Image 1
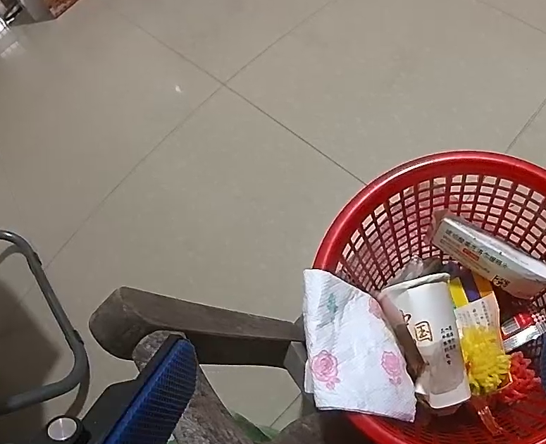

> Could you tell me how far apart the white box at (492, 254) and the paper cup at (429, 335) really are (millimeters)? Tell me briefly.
I get 89 mm.
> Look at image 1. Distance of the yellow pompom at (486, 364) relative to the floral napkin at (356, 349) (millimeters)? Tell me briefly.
~95 mm
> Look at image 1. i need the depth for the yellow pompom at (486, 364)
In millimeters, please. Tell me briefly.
Somewhere near 255 mm.
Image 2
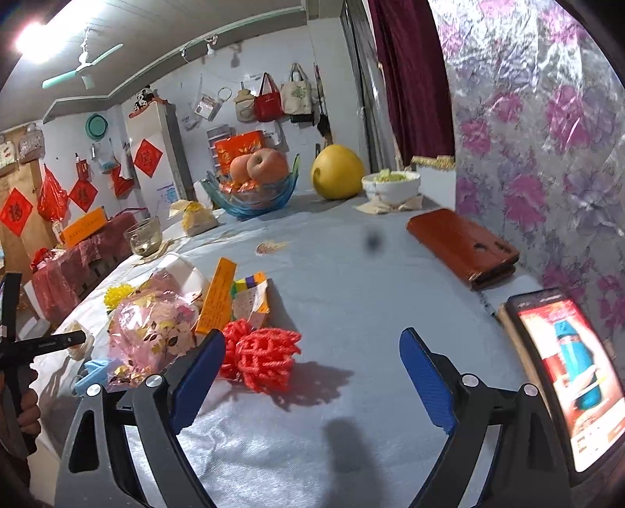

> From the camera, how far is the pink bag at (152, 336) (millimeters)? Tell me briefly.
I'd estimate 142 mm.
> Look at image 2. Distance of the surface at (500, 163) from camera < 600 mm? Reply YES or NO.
YES
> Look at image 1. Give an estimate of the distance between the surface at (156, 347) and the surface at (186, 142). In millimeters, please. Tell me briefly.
Around 794 mm.
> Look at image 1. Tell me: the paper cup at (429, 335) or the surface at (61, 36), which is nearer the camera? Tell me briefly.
The paper cup at (429, 335), it seems.
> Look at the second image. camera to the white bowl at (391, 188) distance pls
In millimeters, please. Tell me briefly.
383 mm or so.
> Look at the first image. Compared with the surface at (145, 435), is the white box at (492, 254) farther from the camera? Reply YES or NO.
YES
